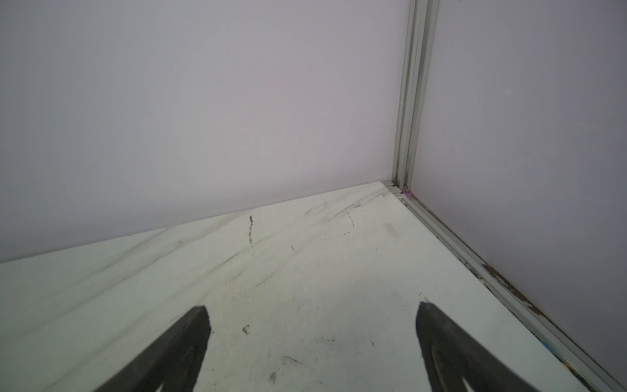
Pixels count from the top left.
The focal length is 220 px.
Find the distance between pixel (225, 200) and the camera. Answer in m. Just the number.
0.438
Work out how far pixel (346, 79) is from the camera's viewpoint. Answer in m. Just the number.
0.386
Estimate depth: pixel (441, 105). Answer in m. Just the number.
0.360
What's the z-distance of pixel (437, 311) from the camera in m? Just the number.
0.083
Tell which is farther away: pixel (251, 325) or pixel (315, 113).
pixel (315, 113)
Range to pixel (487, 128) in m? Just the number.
0.292
